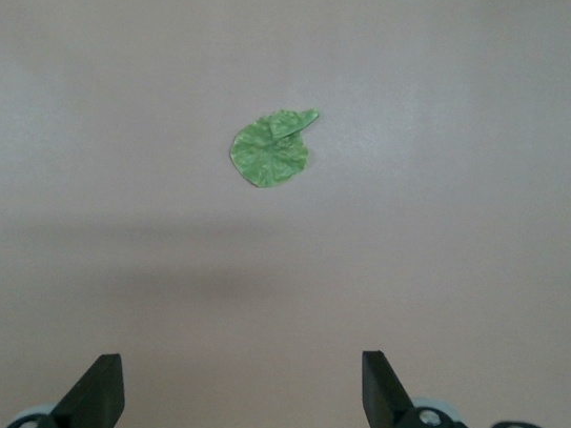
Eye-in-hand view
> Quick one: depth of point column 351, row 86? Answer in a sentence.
The range from the camera to point column 351, row 86 is 24.3 inches.
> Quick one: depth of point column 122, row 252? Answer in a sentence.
The range from the camera to point column 122, row 252 is 25.1 inches.
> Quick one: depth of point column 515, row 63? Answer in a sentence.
The range from the camera to point column 515, row 63 is 24.3 inches.
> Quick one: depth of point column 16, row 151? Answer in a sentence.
The range from the camera to point column 16, row 151 is 24.4 inches.
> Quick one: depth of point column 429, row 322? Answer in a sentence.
The range from the camera to point column 429, row 322 is 25.8 inches.
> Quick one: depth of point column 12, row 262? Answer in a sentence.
The range from the camera to point column 12, row 262 is 25.1 inches.
